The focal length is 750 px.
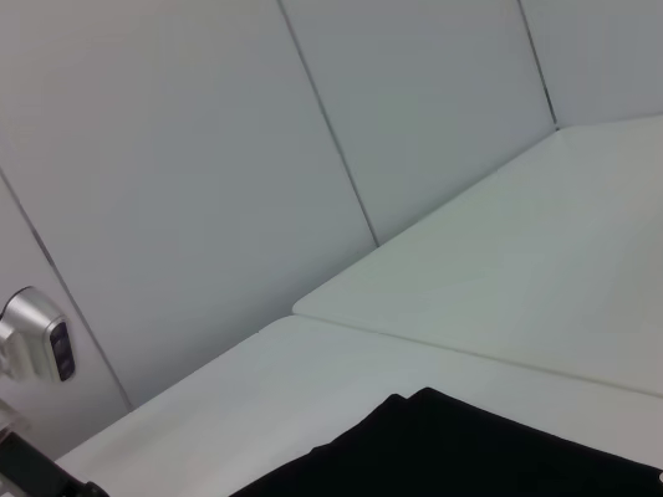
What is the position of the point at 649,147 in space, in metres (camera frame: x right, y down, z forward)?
(0.405, -0.129, 0.956)

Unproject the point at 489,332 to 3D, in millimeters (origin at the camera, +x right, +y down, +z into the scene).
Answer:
(144, 77, 687)

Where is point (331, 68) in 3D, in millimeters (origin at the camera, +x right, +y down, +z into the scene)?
(0, -234, 979)

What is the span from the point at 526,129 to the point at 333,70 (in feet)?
1.148

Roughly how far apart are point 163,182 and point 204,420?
294mm

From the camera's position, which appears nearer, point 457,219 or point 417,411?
point 417,411

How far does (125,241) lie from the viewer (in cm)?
87.9

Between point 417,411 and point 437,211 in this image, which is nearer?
point 417,411

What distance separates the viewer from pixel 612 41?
3.402 feet

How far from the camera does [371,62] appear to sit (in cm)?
100.5

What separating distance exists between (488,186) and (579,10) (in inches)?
10.77

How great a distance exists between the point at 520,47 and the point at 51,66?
2.195 ft

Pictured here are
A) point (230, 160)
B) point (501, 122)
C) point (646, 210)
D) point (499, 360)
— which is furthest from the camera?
point (501, 122)

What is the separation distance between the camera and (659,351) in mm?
559

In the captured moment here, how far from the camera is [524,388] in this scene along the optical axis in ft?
1.917

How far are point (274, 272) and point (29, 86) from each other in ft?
1.178

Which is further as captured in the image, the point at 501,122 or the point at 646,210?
the point at 501,122

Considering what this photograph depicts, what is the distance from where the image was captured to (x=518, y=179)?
3.448ft

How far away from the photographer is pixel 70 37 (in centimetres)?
82.4

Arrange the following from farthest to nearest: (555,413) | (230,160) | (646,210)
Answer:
1. (230,160)
2. (646,210)
3. (555,413)

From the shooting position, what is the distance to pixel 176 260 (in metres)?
0.910

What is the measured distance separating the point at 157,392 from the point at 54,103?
353mm

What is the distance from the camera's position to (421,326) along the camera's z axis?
0.754 metres
